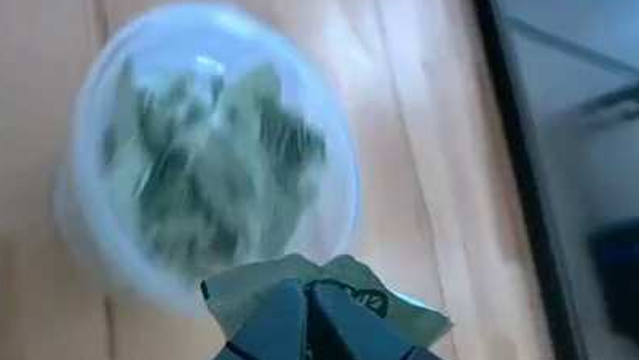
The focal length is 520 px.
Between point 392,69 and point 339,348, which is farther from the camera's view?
point 392,69

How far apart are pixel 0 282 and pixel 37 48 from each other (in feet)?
0.334

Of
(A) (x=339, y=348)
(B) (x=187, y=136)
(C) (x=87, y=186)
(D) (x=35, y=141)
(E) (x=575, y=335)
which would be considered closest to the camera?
(A) (x=339, y=348)

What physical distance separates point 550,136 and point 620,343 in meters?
0.973

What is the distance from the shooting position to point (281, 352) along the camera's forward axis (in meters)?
0.071

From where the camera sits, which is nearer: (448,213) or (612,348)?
(448,213)

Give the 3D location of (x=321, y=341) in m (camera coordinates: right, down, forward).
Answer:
(0.000, 0.028, 0.088)

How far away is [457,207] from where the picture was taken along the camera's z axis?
1.312 ft

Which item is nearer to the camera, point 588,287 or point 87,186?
point 87,186

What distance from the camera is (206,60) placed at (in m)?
0.199

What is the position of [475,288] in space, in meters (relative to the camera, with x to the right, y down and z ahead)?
(0.113, 0.080, 0.386)

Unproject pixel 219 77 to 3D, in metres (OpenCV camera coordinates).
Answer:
(-0.039, -0.039, 0.201)

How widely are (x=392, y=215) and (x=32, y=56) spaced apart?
0.227 m

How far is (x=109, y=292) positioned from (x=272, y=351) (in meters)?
0.162

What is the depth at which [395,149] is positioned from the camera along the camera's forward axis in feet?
1.208

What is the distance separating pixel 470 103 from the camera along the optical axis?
17.83 inches

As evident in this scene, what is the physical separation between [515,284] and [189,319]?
0.289 metres

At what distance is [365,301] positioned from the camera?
11.0 centimetres

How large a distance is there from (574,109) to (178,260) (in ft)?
9.244

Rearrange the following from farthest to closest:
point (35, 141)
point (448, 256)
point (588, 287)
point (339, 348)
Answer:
1. point (588, 287)
2. point (448, 256)
3. point (35, 141)
4. point (339, 348)

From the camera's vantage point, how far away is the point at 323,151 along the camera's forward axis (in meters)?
0.206

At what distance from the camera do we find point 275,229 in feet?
0.568

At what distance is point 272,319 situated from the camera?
84mm
